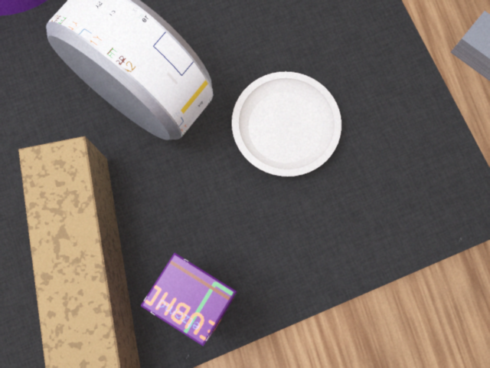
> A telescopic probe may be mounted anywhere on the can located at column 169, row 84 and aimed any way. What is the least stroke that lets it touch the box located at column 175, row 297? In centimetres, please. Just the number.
6.2
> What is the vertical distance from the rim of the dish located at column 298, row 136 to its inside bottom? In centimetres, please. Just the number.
0.8
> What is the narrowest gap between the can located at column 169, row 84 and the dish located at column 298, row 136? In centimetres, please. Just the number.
1.8
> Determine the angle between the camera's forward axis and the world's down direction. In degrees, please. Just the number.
12
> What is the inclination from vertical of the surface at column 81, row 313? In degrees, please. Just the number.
90
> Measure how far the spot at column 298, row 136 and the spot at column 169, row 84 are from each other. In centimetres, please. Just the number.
9.5
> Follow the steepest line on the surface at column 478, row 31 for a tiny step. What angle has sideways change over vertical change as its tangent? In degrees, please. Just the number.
90
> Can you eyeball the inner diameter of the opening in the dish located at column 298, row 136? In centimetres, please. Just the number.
5.5
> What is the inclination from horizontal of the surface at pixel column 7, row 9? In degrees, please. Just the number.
90
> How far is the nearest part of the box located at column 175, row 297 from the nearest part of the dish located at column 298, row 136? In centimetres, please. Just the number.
6.4
